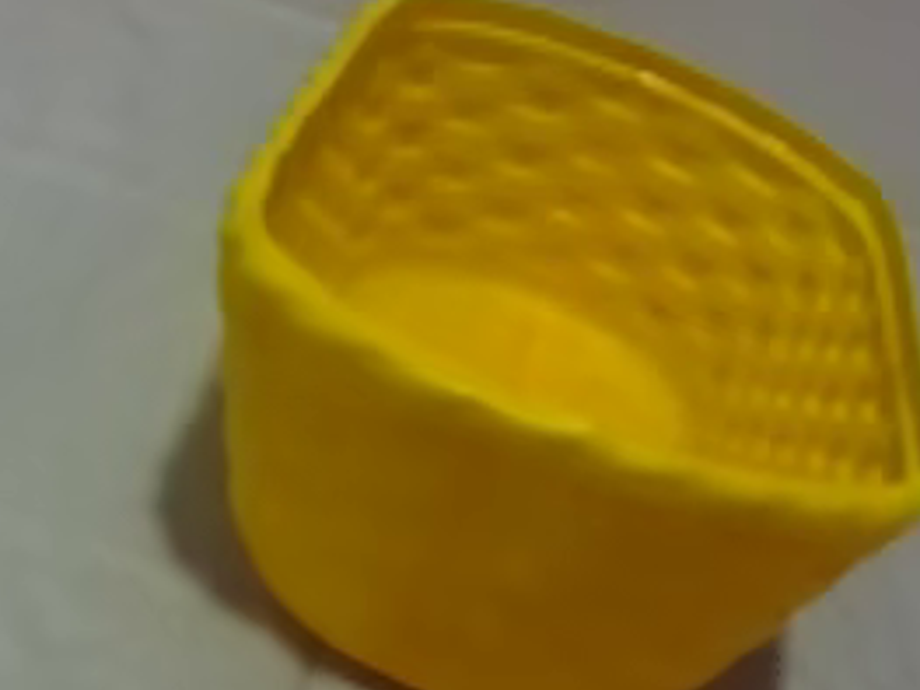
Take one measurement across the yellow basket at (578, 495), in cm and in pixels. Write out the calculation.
Real size ≈ 15.8 cm
Edge pixels: (227, 215), (878, 541)
Apparent size = √((878 − 227)² + (541 − 215)²) = 728 px
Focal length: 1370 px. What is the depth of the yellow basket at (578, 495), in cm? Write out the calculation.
Depth = focal length × real size / apparent size = 1370 × 15.8 / 728 = 29.7 cm
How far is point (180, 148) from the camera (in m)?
0.49
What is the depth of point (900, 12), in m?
0.58
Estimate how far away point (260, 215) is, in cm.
28.7
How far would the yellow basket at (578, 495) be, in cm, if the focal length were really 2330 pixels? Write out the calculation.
Depth = focal length × real size / apparent size = 2330 × 15.8 / 728 = 50.6 cm
